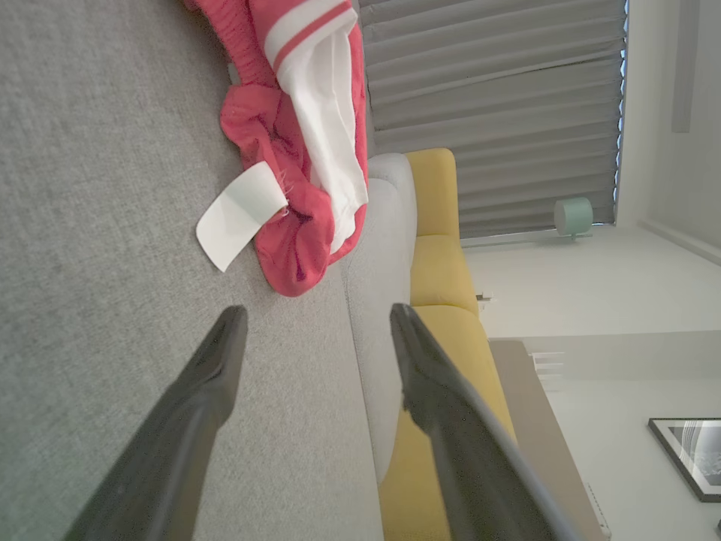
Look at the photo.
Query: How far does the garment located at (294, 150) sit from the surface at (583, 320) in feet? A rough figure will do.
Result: 7 ft
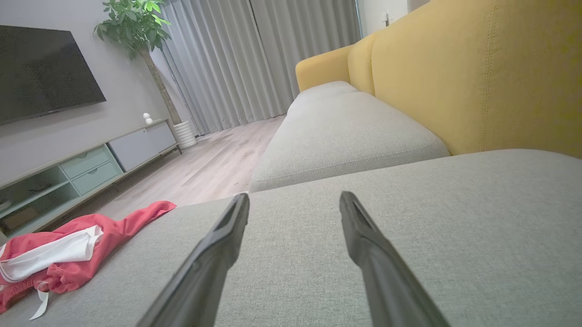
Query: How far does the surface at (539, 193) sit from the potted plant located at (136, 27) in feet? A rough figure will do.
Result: 12 ft
